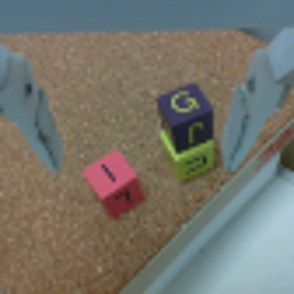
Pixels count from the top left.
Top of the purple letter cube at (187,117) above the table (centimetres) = 7.0
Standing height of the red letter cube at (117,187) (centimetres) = 3.7
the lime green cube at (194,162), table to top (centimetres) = 3.7
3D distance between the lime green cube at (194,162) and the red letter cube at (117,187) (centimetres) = 6.8
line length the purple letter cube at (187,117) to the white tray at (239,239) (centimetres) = 17.9
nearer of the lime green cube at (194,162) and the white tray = lime green cube
